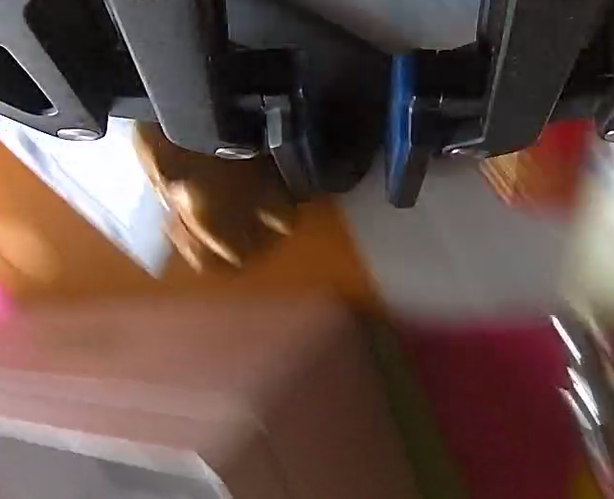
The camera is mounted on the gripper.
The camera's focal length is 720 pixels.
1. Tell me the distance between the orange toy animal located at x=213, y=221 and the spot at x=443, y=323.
0.079 m
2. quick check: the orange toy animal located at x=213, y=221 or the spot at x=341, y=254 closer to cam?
the orange toy animal located at x=213, y=221
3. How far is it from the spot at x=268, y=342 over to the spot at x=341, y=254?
0.032 m
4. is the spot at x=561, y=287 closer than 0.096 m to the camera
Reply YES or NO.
NO
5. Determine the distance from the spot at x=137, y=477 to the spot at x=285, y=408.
0.188 m
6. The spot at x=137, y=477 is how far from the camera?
0.339 m
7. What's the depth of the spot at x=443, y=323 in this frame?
0.196 m
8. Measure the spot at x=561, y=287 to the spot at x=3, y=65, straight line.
0.137 m
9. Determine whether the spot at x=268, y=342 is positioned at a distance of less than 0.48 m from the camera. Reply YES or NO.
YES
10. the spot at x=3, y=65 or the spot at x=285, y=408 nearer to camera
the spot at x=3, y=65
